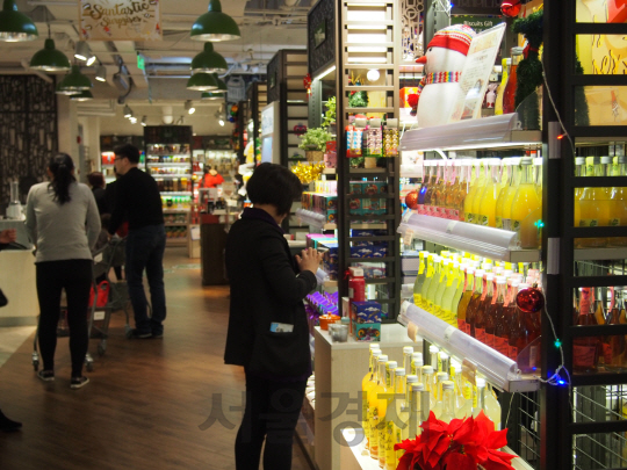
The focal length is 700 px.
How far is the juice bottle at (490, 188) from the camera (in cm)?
238.1
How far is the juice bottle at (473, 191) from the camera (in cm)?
252.3
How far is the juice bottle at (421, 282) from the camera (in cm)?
317.1
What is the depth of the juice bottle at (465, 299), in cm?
259.8
